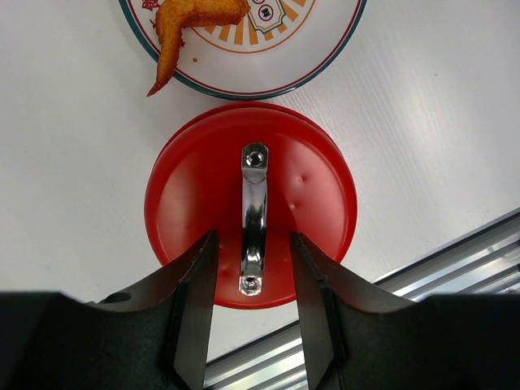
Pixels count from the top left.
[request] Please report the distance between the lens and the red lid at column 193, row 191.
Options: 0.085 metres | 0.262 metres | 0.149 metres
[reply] 0.149 metres
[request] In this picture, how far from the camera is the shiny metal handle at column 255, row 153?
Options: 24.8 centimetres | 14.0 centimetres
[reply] 14.0 centimetres
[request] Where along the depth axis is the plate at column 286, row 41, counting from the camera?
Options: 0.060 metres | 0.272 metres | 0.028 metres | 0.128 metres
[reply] 0.272 metres
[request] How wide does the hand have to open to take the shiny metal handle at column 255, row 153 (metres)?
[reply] 0.011 metres
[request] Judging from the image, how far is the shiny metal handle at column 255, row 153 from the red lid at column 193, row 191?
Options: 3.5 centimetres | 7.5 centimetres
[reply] 3.5 centimetres
